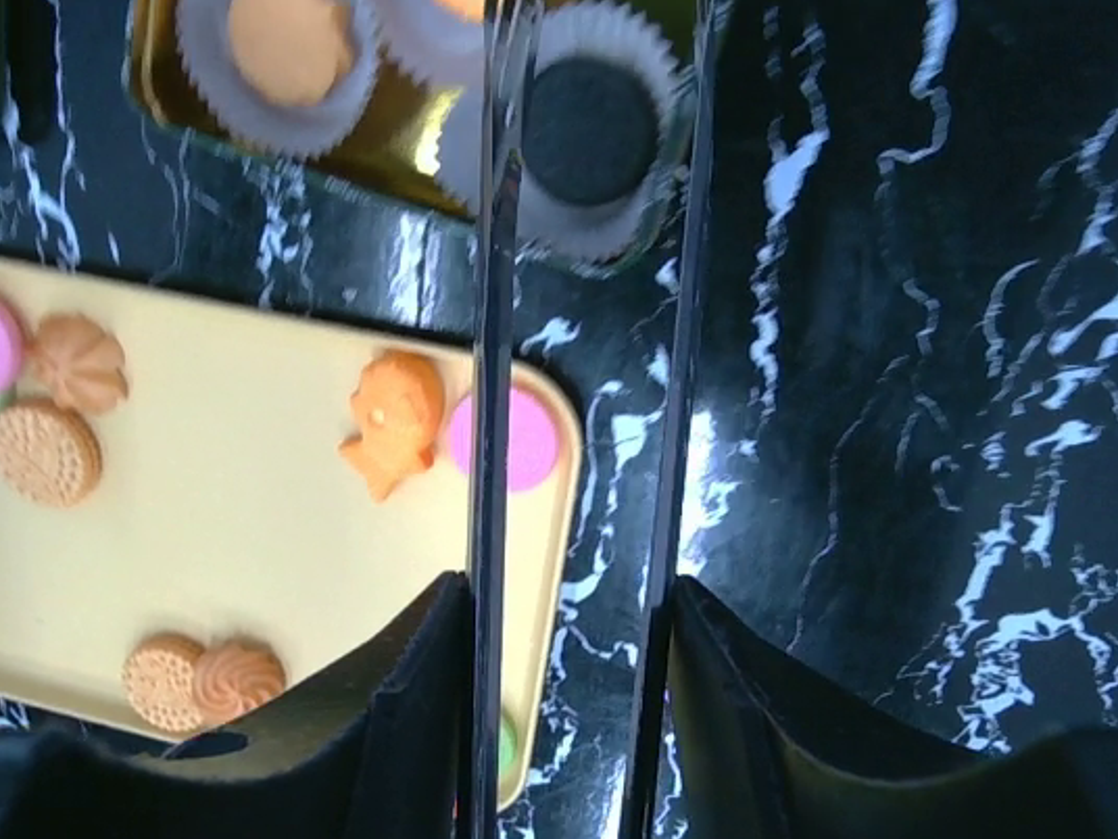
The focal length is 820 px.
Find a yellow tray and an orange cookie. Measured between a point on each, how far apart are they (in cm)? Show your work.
Yellow tray: at (226, 524), depth ≈ 36.3 cm
Orange cookie: at (46, 447), depth ≈ 35.2 cm
Offset across the image ≈ 8.2 cm
Depth offset = 36.3 - 35.2 = 1.1 cm
Total distance = √(offset across the image² + depth offset²) = √(8.2² + 1.1²) = 8.3 cm
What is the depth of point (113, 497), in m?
0.368
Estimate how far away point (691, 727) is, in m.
0.114
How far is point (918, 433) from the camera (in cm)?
30.0
